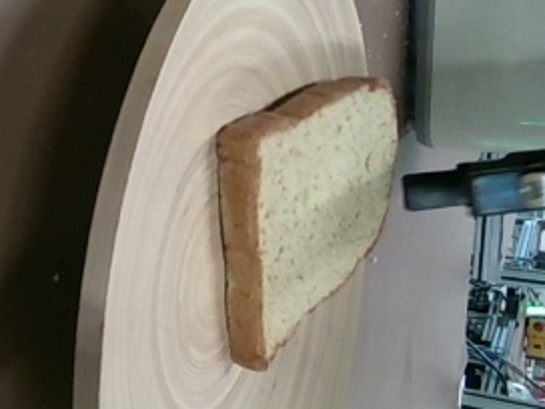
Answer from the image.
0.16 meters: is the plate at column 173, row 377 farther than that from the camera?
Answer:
Yes
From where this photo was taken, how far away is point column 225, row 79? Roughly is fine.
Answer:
0.30 meters
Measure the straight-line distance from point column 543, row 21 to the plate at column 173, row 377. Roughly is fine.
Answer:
0.54 meters
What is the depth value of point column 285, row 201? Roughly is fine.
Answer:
0.33 meters
